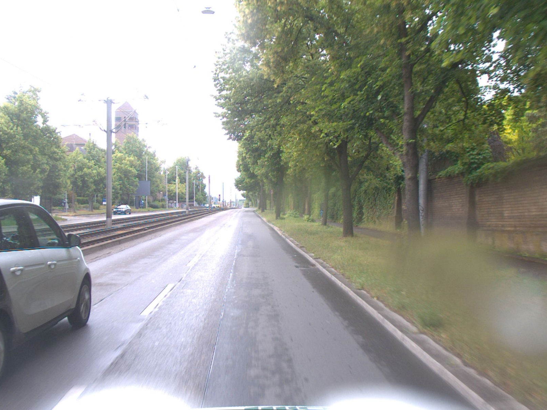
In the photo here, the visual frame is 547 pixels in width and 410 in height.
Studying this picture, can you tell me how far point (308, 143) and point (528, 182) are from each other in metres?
13.5

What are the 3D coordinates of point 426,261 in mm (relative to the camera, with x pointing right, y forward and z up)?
(3358, 12209, -1187)

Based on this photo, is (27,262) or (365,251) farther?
(365,251)

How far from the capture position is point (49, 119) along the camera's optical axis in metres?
49.9

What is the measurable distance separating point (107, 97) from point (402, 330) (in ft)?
95.3

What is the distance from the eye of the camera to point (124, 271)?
1198 cm

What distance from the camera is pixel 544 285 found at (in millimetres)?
8715

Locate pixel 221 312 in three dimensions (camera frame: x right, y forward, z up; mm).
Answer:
(-727, 7657, -1425)

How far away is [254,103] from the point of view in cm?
2229

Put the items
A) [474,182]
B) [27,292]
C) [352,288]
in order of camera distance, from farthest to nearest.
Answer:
[474,182]
[352,288]
[27,292]

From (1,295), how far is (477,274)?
27.0 ft

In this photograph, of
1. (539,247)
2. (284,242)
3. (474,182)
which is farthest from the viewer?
(284,242)

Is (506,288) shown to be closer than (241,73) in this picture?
Yes

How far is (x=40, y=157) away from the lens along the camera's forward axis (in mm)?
48654

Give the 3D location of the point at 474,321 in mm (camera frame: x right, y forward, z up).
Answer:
(2256, 6278, -1252)

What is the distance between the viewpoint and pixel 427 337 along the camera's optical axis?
6015mm

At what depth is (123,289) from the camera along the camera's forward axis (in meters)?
9.57

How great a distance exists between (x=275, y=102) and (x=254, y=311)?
12880 mm

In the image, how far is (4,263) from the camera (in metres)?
4.60

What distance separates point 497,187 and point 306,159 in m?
11.8

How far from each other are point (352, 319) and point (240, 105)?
15759mm

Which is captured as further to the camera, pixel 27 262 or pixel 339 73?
pixel 339 73

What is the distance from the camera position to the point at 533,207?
1494cm
